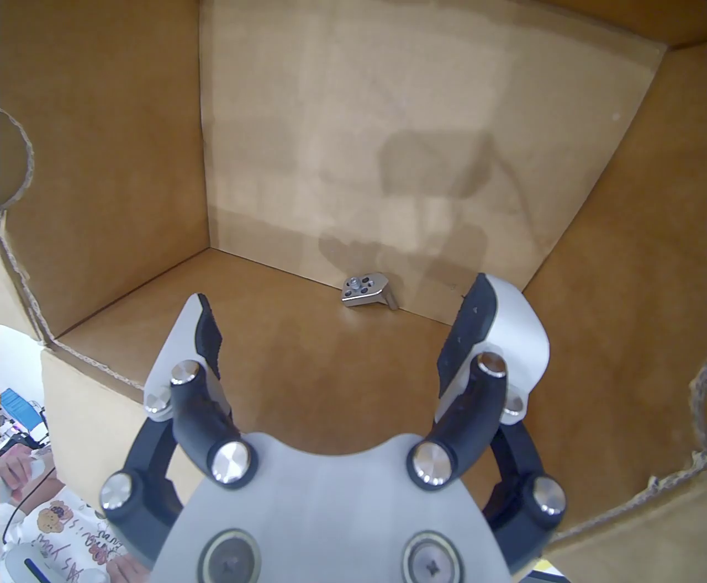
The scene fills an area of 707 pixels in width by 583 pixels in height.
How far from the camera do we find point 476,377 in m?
0.071

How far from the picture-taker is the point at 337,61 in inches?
6.49

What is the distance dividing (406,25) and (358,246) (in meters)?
0.149

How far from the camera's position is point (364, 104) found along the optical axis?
173mm

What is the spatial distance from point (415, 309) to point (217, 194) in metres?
0.210

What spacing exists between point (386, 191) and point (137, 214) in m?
0.181

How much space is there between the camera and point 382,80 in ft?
0.536

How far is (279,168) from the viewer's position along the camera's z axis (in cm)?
21.3

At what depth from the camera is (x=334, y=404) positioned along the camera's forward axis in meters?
0.159

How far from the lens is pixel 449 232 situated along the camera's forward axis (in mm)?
198

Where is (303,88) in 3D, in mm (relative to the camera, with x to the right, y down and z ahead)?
(-25, -138, 179)

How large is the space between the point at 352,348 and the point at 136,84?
224 millimetres

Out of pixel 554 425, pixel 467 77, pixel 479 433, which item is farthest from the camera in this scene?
pixel 467 77

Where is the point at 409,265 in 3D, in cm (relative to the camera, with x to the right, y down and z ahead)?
(5.8, -1.7, 22.1)

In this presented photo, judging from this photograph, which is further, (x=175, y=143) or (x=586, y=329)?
(x=175, y=143)

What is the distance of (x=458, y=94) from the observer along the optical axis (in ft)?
0.510

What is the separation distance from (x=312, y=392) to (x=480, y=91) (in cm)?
21.2

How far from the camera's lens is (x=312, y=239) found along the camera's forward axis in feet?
0.774

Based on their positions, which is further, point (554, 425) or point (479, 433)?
point (554, 425)

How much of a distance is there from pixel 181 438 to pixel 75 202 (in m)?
0.166

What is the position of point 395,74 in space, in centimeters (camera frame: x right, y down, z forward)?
(3.5, -13.4, 16.0)

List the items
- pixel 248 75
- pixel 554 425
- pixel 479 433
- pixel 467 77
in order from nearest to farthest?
pixel 479 433 → pixel 554 425 → pixel 467 77 → pixel 248 75

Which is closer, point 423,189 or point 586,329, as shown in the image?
point 586,329
